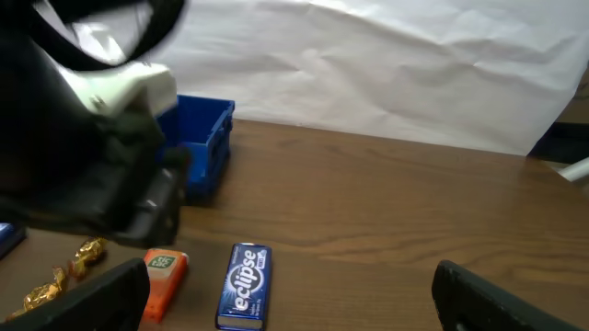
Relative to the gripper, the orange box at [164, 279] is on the left.
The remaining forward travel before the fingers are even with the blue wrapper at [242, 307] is 81 mm.
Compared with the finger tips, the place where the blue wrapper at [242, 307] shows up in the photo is lower.
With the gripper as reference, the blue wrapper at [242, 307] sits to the left.
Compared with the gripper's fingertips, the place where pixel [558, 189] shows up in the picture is higher.
